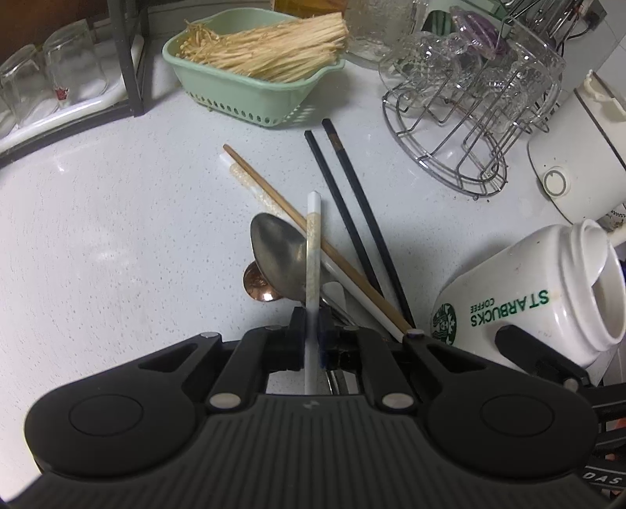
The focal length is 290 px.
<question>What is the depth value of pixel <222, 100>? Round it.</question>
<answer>21 centimeters</answer>
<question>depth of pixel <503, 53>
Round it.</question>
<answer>20 centimeters</answer>
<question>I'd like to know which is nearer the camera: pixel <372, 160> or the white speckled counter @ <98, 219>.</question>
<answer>the white speckled counter @ <98, 219></answer>
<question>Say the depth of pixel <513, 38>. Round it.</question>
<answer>26 centimeters</answer>
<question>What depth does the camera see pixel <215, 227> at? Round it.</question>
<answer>19 centimeters</answer>
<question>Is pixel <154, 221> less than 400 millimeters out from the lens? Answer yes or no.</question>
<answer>yes</answer>
